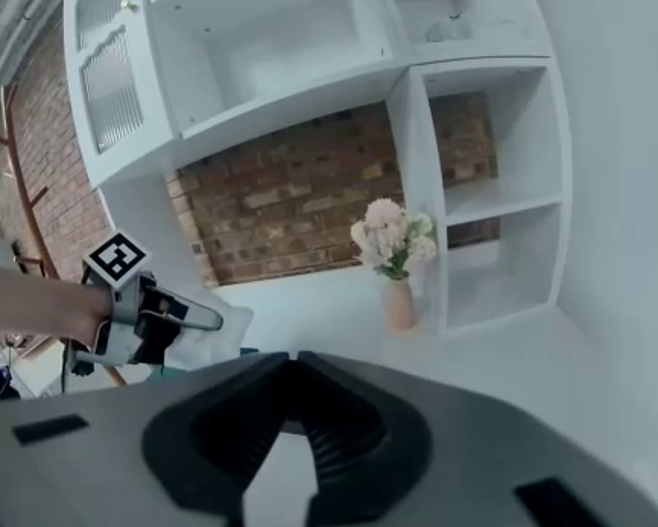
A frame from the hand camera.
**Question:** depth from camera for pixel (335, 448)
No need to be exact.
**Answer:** 8 cm

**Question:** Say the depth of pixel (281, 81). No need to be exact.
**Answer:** 46 cm

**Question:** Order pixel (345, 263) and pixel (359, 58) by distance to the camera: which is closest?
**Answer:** Pixel (359, 58)

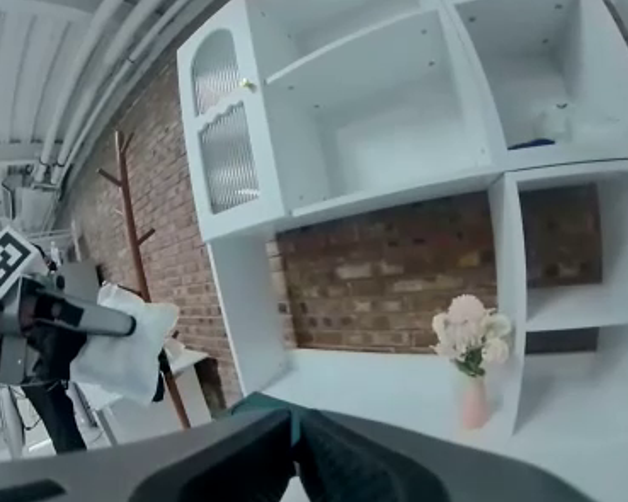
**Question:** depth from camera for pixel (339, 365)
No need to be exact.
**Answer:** 78 cm

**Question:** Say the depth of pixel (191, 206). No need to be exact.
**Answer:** 119 cm

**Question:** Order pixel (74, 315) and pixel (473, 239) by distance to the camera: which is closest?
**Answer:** Pixel (74, 315)

